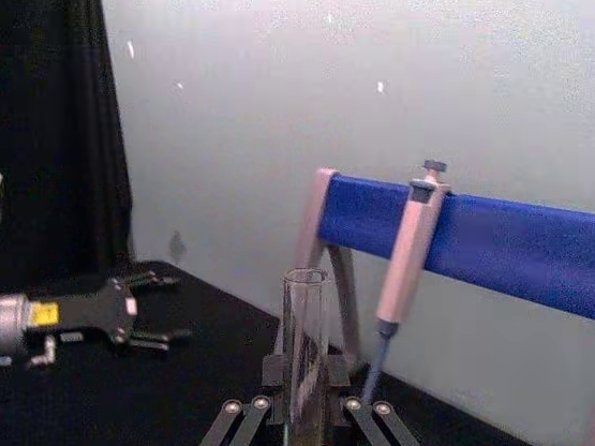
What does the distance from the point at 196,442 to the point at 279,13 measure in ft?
1.821

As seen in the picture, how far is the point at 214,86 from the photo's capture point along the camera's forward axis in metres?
0.725

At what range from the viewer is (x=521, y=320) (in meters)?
0.440

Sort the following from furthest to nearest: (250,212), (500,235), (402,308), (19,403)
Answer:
(250,212)
(19,403)
(402,308)
(500,235)

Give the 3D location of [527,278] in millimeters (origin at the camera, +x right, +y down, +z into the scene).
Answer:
(168, 40, 310)

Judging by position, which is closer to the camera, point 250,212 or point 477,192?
point 477,192

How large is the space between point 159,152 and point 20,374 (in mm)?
511

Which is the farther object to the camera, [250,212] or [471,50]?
[250,212]

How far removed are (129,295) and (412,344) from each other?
0.347m

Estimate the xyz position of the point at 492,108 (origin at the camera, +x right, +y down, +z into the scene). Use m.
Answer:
(0.194, -0.114, 0.427)

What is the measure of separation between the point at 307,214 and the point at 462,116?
0.193 metres

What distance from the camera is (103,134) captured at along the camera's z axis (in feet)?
3.163

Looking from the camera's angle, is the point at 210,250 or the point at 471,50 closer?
the point at 471,50

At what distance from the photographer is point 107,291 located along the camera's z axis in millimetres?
434

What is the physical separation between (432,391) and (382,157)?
299 mm

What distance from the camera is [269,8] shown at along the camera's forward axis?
60.8 centimetres

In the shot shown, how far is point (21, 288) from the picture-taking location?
924mm

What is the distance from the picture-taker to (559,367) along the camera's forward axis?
0.423 meters

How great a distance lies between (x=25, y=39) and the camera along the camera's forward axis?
0.863m

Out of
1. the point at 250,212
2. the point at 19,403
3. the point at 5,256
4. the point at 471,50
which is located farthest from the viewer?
the point at 5,256

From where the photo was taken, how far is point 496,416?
1.554 ft

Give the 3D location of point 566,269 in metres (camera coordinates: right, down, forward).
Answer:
(0.185, 0.032, 0.294)

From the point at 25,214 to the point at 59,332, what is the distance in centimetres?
65.6
